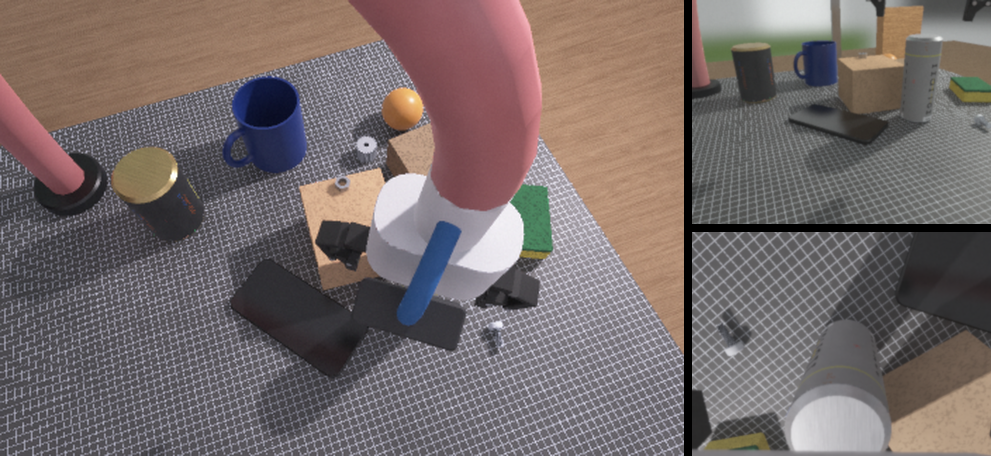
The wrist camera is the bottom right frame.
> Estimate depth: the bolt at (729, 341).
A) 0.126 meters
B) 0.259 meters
B
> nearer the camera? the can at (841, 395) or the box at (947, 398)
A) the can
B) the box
A
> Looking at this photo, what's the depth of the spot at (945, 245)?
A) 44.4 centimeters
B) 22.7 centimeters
B
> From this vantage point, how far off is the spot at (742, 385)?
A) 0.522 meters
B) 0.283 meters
B
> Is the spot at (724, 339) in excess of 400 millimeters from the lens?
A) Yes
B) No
B
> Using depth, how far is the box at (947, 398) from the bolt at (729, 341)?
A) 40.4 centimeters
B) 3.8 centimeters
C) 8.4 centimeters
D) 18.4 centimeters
D
